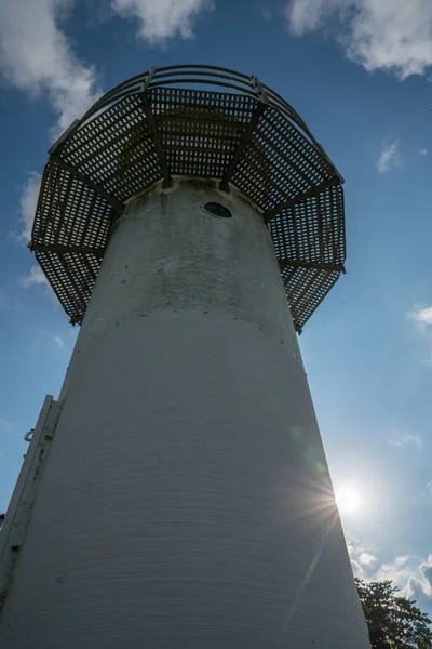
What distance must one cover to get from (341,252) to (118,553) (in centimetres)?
883

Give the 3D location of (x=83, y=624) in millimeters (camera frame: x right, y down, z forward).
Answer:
(-1049, 2375, 3586)

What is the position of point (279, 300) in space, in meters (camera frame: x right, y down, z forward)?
(1.05, -0.40, 7.49)

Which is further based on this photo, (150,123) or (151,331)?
(150,123)

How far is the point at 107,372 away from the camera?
18.7 ft

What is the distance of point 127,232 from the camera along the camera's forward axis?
27.9 feet

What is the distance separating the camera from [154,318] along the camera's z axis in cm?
613

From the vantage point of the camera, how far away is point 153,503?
4.20 meters

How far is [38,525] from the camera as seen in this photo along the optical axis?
15.3 feet

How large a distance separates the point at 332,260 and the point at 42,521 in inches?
343

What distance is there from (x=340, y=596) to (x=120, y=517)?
225 centimetres

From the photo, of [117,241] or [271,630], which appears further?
[117,241]

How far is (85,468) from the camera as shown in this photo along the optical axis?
4.72 m

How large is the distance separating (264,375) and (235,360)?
408 millimetres

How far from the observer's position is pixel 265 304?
6938 millimetres

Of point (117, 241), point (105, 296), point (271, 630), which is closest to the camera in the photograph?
point (271, 630)

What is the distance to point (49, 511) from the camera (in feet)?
15.2

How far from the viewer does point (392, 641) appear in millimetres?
20047

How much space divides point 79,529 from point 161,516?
801 mm

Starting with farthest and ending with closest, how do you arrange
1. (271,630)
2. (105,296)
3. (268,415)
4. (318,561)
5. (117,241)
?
1. (117,241)
2. (105,296)
3. (268,415)
4. (318,561)
5. (271,630)

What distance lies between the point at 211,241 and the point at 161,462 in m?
4.10

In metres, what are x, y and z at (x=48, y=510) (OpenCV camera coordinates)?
(-1.74, 1.91, 4.68)

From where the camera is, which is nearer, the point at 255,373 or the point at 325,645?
the point at 325,645
